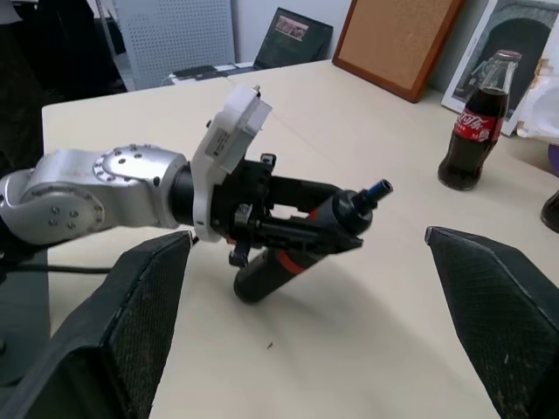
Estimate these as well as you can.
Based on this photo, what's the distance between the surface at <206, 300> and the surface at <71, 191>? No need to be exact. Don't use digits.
One hundred fifty-two millimetres.
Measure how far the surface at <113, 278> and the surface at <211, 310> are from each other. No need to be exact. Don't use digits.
Two hundred fifty-eight millimetres.
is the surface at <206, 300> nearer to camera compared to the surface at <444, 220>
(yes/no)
Yes.
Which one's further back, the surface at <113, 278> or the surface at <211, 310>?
The surface at <211, 310>.
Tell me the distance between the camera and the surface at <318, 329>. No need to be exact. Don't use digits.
Three hundred five millimetres.
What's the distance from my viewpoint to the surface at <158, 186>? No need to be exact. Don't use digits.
Two hundred thirty-four millimetres.
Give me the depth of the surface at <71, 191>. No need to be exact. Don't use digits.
Two hundred twenty-nine millimetres.
